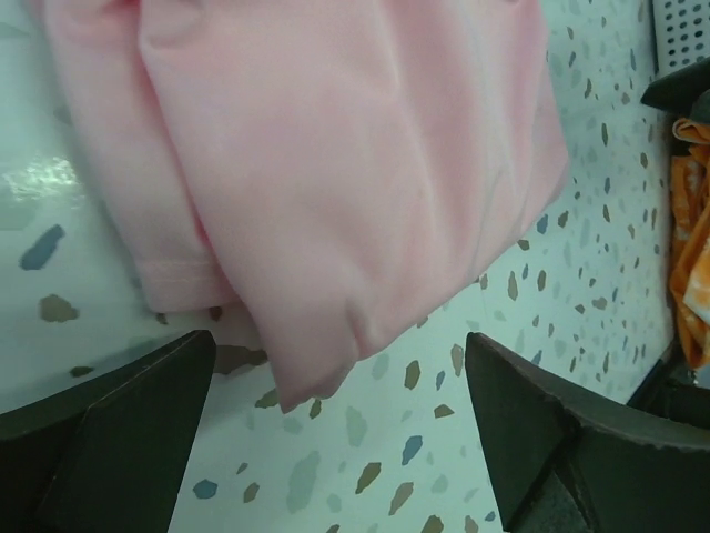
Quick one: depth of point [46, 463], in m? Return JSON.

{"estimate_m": 0.068}

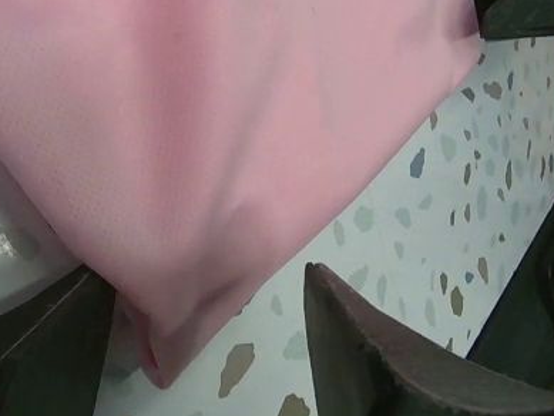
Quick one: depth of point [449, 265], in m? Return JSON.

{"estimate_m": 0.316}

